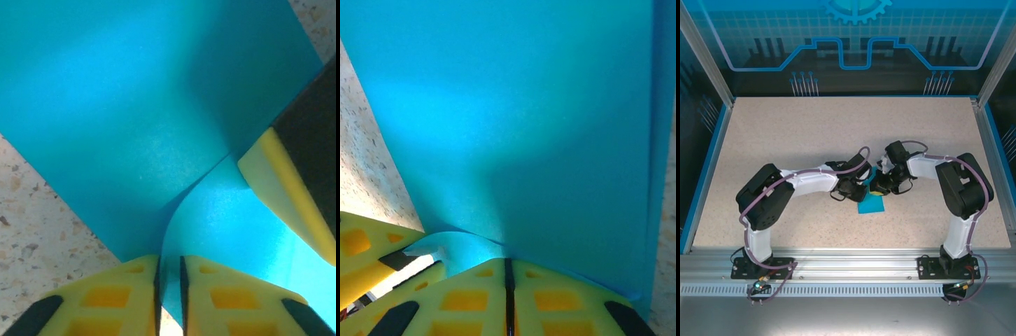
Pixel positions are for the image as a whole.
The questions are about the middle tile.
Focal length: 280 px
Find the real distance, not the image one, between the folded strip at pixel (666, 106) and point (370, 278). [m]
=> 0.109 m
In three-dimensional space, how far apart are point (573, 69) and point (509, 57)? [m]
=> 0.015 m
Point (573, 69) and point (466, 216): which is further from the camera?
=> point (466, 216)
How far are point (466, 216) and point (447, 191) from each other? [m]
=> 0.011 m
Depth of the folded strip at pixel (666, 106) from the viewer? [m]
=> 0.043 m
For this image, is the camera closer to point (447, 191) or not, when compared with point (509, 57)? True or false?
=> false
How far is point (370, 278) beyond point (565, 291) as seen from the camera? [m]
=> 0.033 m
